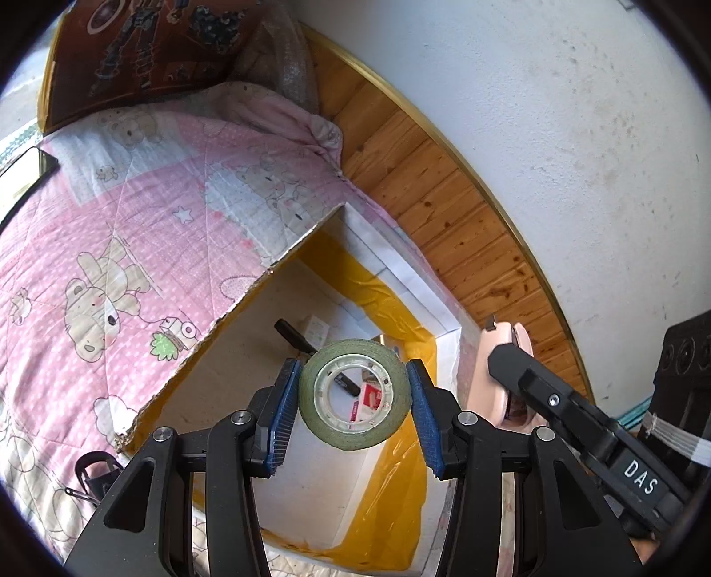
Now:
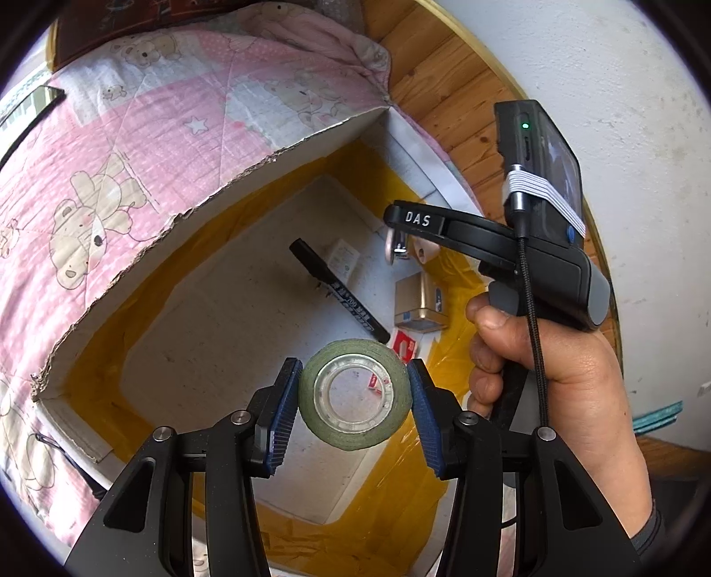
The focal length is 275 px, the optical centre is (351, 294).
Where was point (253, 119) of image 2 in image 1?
[230, 208]
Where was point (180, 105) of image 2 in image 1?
[167, 194]
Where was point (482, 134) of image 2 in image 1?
[425, 199]
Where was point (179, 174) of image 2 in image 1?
[175, 263]
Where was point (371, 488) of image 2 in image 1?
[365, 512]
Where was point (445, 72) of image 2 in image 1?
[390, 145]
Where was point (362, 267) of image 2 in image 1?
[331, 336]
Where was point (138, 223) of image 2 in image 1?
[146, 307]
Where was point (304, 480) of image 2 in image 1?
[307, 512]
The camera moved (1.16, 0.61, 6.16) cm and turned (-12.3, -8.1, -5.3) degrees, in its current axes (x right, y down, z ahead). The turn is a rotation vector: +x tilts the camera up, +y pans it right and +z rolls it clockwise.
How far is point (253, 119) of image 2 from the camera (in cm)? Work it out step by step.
In image 1: (230, 208)
Lens distortion: too large to triangulate
Estimated depth ≈ 26.2 cm
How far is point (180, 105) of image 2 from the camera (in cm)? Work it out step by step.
In image 1: (167, 194)
Lens distortion: too large to triangulate
Estimated depth ≈ 20.7 cm
